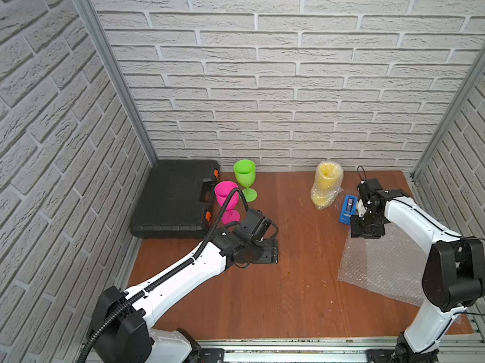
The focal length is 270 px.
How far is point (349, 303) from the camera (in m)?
0.869
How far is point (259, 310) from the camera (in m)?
0.849
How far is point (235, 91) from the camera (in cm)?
96.6
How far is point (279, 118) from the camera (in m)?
1.058
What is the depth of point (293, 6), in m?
0.761
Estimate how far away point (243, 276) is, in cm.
91.8
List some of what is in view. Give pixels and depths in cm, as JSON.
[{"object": "black plastic tool case", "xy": [176, 199], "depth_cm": 103.9}]
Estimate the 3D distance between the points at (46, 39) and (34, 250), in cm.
49.5
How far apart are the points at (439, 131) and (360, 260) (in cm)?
60.5
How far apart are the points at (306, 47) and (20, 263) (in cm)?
93.7
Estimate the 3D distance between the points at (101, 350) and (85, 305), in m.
0.465
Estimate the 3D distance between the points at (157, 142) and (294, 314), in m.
0.872
